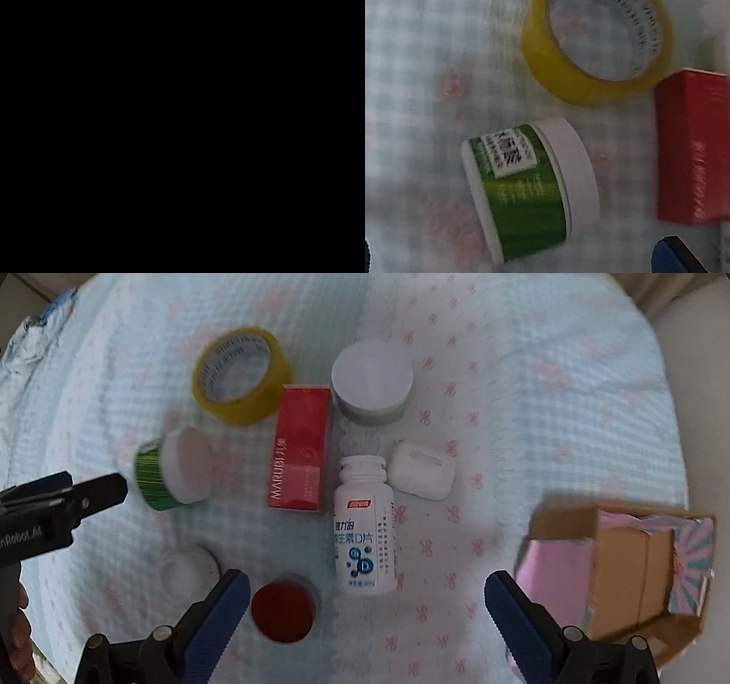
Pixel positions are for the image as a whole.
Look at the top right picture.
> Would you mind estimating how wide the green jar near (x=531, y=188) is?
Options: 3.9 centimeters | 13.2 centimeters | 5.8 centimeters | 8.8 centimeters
5.8 centimeters
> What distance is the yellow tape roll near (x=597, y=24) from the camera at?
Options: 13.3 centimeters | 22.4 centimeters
22.4 centimeters
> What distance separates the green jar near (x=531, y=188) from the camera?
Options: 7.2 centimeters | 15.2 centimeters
15.2 centimeters
